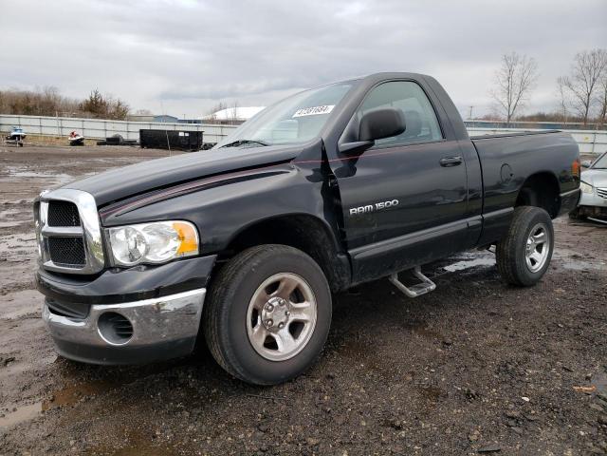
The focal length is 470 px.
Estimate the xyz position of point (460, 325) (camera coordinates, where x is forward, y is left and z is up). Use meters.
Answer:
(3.68, -1.23, -0.76)

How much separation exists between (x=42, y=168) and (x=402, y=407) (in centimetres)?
1787

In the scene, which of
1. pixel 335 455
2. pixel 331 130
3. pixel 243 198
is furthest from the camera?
pixel 331 130

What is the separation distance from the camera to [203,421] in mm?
2465

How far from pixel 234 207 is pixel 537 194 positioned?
3604 mm

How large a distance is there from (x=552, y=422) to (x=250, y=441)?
1533 mm

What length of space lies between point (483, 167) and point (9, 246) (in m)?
5.94

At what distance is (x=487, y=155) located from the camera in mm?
3961

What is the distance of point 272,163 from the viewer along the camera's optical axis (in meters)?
2.83

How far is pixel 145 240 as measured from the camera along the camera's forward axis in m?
2.35

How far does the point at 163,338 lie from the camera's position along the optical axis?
238 centimetres

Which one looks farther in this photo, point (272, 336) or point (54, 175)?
point (54, 175)

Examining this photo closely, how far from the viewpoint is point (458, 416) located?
8.09 ft

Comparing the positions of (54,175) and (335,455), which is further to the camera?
(54,175)

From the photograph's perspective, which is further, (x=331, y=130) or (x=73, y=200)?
(x=331, y=130)

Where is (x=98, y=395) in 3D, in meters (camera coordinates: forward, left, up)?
(2.74, 1.20, -0.98)

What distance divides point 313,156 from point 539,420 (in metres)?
1.92

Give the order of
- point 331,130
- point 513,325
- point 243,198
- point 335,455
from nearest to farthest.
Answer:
point 335,455, point 243,198, point 331,130, point 513,325

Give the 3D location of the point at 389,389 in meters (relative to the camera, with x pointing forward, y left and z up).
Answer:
(2.75, -0.50, -0.94)

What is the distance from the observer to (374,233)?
3.14m

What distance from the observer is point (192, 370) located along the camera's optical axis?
9.80 feet

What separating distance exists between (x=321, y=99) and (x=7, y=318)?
3.14 m

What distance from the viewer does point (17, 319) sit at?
3883 millimetres
